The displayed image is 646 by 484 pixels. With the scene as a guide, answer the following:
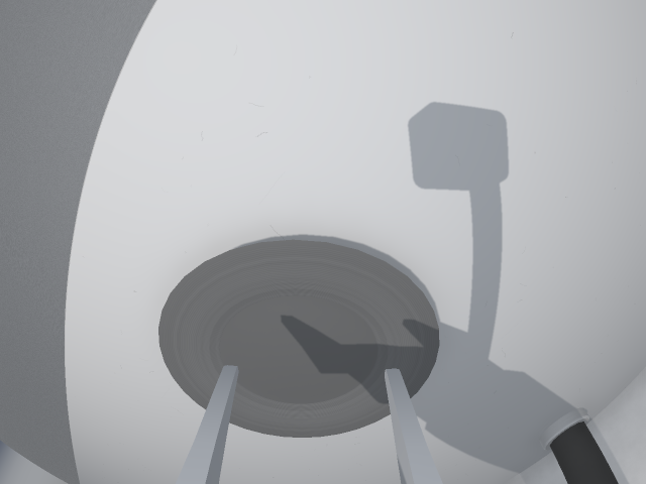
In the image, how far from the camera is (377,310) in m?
0.199

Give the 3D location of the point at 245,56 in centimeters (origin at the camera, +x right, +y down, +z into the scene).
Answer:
(-3.9, -9.3, 13.9)

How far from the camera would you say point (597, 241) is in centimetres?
19.7

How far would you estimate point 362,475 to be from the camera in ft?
1.116

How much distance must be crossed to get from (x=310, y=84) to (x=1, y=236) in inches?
55.69

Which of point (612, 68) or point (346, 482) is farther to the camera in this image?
point (346, 482)

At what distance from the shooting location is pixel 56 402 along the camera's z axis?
4.163 ft

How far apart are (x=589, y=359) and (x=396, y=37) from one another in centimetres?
39.8

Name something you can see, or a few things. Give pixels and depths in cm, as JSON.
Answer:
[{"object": "plate", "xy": [299, 335], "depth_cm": 21.3}]

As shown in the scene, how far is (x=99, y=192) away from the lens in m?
0.165

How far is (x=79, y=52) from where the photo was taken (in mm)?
582

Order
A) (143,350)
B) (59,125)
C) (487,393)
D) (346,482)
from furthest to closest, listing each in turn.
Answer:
(59,125), (346,482), (487,393), (143,350)

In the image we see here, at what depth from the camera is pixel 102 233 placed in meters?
0.177

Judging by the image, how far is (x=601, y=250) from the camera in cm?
20.1

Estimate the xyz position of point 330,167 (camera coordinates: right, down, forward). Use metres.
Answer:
(0.004, -0.040, 0.168)

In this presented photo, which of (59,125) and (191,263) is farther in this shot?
(59,125)

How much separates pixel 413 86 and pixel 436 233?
0.088m

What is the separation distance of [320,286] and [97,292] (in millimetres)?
170
